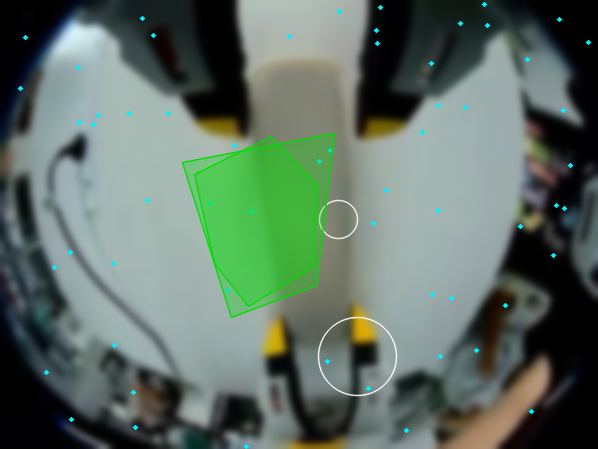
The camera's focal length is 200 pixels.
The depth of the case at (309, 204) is 4.5 in.
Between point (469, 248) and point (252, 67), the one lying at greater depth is point (469, 248).
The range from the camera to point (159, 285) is 7.2 in.
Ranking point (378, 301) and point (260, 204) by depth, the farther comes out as point (378, 301).
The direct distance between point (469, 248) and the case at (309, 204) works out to 8.2 in.
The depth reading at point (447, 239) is 6.5 in.
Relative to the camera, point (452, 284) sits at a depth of 7.5 in.
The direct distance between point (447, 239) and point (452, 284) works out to 3.1 in.
